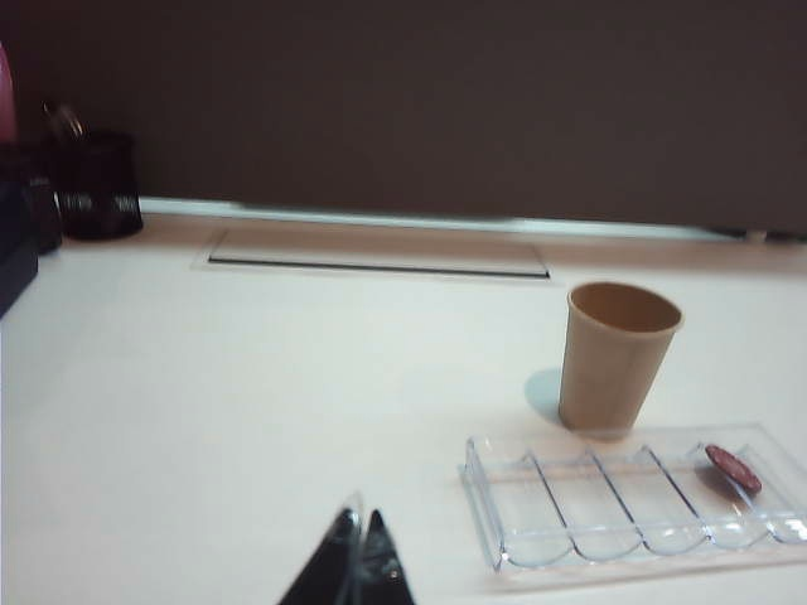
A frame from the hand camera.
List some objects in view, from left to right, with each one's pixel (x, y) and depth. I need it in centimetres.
- black pen holder: [92, 175], 59.8 cm
- clear plastic tray: [551, 501], 34.7 cm
- brown paper cup: [618, 337], 34.8 cm
- dark red oval object: [719, 456], 36.9 cm

